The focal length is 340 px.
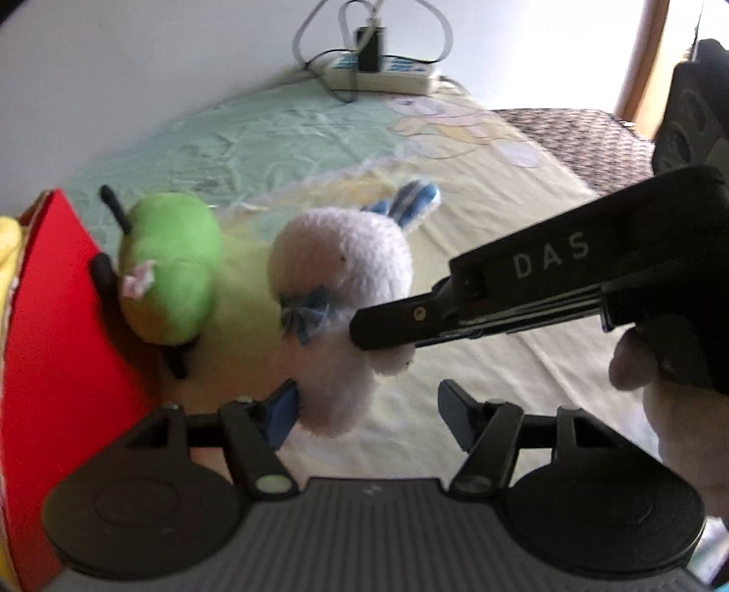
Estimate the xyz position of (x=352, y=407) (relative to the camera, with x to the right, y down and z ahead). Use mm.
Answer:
(-10, 44, 139)

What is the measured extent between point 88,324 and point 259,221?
171mm

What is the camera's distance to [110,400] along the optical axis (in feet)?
0.41

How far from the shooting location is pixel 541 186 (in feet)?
1.02

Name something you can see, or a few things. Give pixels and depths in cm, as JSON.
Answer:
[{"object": "plain white wall", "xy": [159, 68], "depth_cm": 33.0}]

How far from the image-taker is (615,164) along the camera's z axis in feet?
1.95

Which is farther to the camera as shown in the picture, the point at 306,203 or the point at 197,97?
the point at 197,97

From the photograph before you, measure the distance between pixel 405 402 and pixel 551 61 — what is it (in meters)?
0.89

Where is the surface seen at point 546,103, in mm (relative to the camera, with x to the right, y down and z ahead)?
(465, -546, 713)

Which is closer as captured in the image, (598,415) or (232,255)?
(598,415)

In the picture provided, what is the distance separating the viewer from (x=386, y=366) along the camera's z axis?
141 mm

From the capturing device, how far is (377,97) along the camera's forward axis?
0.41 m

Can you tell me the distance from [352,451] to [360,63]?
1.538 feet

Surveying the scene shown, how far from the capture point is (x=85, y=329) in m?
0.12

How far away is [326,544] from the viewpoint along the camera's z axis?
0.04m

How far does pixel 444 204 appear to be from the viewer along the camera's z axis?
0.930ft

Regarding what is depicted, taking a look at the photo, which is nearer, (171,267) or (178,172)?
(171,267)

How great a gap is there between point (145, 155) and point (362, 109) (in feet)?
0.99
